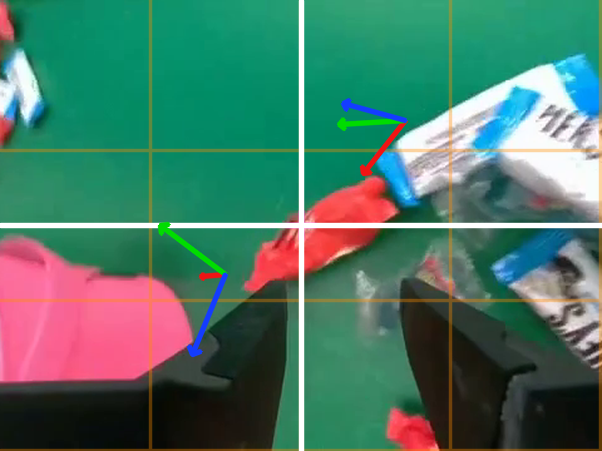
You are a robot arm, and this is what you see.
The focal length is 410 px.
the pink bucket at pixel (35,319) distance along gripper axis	5.5 centimetres
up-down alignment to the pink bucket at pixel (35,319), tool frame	Down: 4.4 centimetres
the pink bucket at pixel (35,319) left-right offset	Left: 13.1 centimetres
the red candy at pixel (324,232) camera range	19.8 centimetres
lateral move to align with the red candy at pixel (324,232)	Left: 0.5 centimetres
